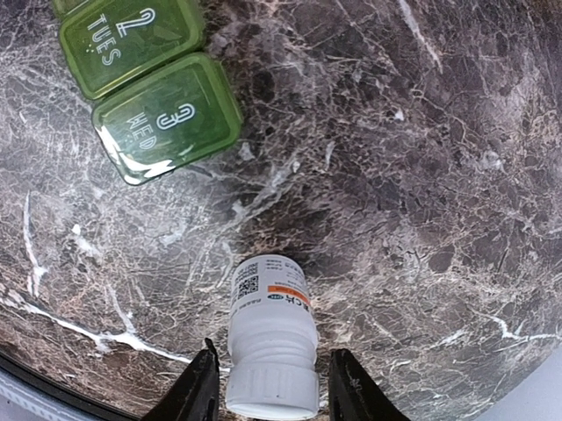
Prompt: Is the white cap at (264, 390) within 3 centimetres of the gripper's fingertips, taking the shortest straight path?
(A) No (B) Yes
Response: (B)

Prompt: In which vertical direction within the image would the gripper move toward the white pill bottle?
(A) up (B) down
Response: (A)

